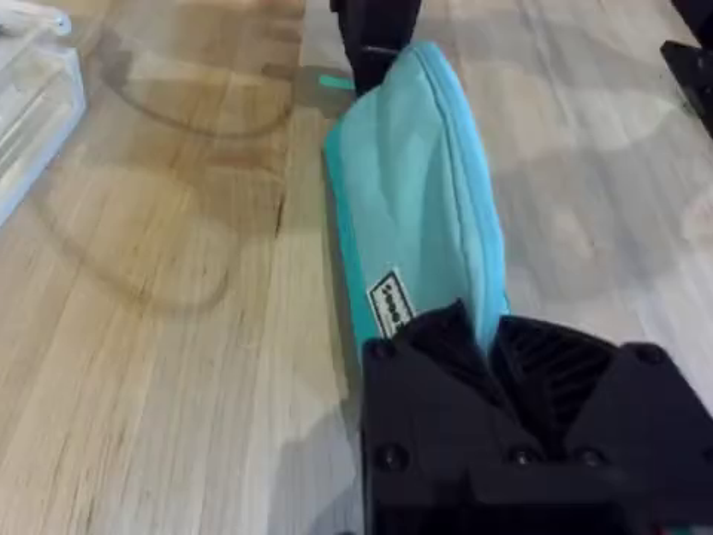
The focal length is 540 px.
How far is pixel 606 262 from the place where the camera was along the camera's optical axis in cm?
34.6

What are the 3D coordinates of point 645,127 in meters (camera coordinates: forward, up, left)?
(0.446, 0.115, -0.236)

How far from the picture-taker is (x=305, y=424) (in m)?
0.24

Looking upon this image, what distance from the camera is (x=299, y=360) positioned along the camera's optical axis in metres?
0.26

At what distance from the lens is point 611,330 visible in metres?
0.32

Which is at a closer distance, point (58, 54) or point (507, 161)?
point (58, 54)

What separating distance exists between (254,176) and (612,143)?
28.1 cm

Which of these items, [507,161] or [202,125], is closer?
[202,125]

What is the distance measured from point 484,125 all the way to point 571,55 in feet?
0.50

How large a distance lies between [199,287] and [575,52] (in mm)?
401

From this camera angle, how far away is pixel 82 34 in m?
0.35

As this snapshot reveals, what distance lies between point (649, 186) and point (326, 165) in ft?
0.80

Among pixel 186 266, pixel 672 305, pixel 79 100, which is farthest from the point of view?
pixel 672 305

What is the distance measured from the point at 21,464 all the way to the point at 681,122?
1.701 ft

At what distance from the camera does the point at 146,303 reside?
0.26 m

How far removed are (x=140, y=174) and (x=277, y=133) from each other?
88mm

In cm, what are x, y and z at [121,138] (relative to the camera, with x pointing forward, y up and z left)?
(30.8, 7.3, 13.4)

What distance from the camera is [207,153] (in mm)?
317

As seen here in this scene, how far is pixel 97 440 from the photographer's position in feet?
0.71

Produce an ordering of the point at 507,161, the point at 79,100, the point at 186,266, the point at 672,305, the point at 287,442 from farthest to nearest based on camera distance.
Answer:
the point at 507,161 > the point at 672,305 > the point at 79,100 > the point at 186,266 > the point at 287,442

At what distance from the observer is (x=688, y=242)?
0.38m

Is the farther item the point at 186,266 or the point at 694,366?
the point at 694,366

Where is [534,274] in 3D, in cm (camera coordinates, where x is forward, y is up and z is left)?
(32.6, -0.4, -10.6)
